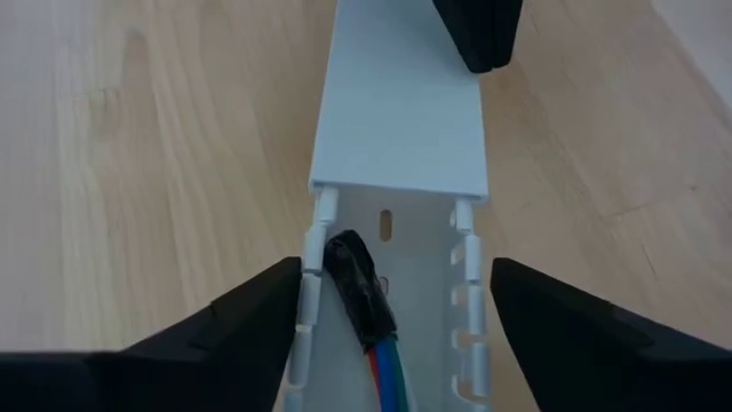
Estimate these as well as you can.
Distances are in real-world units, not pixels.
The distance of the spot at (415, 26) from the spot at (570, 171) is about 3.6 inches.
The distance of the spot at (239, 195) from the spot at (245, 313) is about 3.6 inches.
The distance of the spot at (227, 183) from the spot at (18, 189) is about 3.3 inches.
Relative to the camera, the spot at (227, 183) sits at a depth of 6.1 inches.
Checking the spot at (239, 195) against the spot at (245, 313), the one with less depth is the spot at (245, 313).
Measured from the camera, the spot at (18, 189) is 5.9 inches away.
